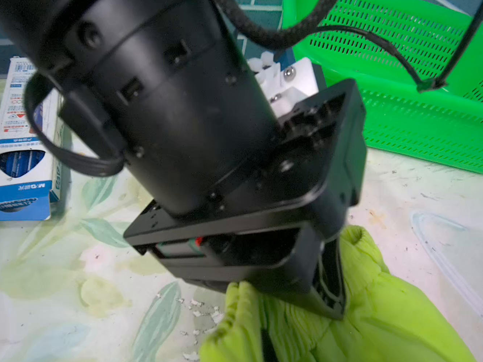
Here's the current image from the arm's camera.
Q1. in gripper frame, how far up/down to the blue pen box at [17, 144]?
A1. 33 mm up

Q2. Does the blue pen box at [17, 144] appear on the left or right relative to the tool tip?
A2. Left

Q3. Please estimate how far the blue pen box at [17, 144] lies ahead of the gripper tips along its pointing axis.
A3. 148 mm

